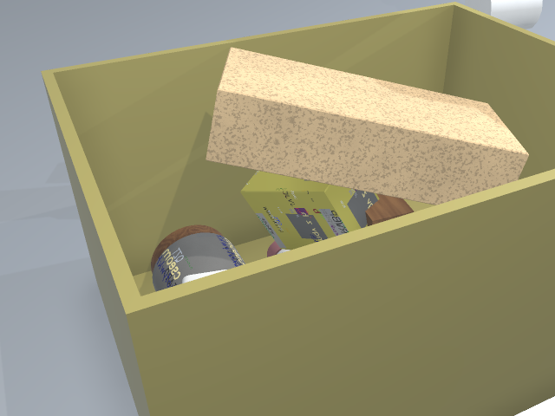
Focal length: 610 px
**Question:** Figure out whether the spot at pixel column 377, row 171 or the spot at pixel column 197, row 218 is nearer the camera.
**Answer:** spot at pixel column 377, row 171

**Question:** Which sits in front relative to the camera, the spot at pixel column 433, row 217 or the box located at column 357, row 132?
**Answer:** spot at pixel column 433, row 217

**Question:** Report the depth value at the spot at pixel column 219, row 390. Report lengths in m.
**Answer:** 0.303

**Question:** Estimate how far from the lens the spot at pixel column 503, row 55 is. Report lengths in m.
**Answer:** 0.557

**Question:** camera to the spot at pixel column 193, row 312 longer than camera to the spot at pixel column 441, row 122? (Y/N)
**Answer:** N

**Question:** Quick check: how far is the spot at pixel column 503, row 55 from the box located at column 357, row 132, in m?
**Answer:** 0.234

